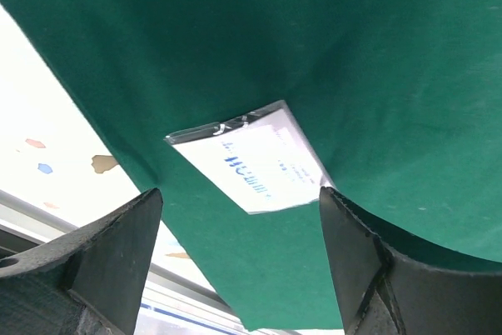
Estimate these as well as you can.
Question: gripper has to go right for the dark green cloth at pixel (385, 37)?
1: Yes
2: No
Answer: 1

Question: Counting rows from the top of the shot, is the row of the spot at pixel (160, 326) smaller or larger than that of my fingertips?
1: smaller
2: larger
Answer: 2

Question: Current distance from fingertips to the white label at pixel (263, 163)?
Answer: 0.018 m

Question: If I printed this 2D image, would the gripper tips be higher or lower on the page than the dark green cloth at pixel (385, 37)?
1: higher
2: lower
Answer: 2

